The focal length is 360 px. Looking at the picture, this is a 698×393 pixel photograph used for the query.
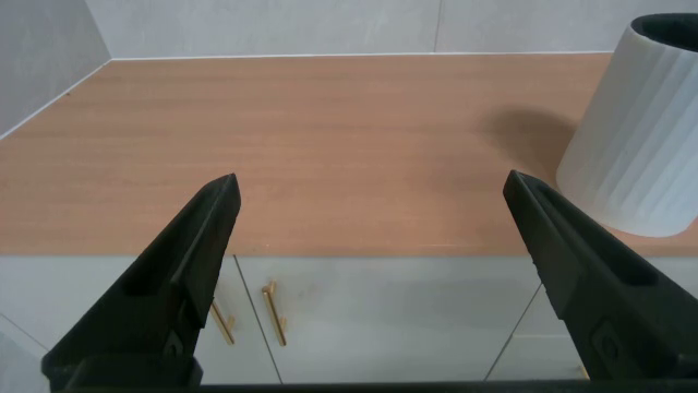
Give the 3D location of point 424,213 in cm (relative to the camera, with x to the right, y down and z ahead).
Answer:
(9.6, 1.8, 45.0)

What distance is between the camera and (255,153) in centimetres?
55.1

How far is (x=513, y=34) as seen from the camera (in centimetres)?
82.3

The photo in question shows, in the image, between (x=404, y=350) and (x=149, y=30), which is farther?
(x=149, y=30)

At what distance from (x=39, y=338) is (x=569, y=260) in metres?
0.762

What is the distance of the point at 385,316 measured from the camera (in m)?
0.531

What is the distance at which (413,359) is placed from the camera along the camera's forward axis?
671mm

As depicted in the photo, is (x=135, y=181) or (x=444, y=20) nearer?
(x=135, y=181)

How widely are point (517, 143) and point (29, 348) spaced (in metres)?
0.871

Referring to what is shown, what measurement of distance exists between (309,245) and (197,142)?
0.967 ft

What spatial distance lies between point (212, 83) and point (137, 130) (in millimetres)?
199

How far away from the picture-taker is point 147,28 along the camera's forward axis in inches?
31.93

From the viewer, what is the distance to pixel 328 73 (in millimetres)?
774

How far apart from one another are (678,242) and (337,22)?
2.367ft

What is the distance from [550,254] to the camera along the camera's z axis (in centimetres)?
10.9

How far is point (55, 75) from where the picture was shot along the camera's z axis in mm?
708

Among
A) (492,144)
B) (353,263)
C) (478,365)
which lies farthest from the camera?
(478,365)

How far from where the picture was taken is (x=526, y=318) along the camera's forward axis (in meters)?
0.552

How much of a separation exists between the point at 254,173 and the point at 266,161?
3.1 centimetres

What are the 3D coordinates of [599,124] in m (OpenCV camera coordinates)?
(0.281, -0.082, 0.399)

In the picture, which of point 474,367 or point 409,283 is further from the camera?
point 474,367

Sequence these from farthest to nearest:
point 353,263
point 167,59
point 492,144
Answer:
point 167,59, point 492,144, point 353,263

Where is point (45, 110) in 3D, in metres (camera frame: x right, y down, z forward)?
(-0.572, -0.165, 0.670)
